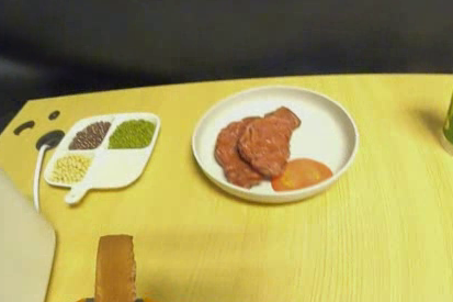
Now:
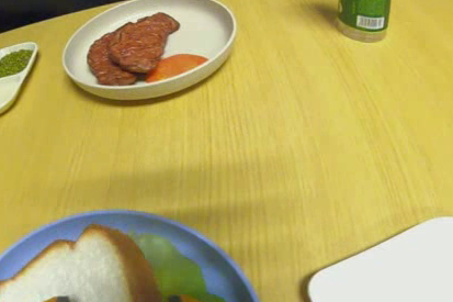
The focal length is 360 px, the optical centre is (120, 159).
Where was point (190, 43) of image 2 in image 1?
[312, 147]
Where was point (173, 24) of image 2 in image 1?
[296, 122]
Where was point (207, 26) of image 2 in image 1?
[331, 134]
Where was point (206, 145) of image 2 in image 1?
[322, 252]
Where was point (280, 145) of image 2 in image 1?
[381, 258]
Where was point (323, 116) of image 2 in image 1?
[417, 233]
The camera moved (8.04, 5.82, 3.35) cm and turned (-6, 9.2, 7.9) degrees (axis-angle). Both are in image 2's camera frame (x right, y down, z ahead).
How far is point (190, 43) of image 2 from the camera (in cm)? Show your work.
In image 1: (312, 147)
Lens distortion: too large to triangulate
Estimated depth ≈ 40.6 cm
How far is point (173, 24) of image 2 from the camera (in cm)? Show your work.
In image 1: (296, 122)
Lens distortion: too large to triangulate
Estimated depth ≈ 42.7 cm
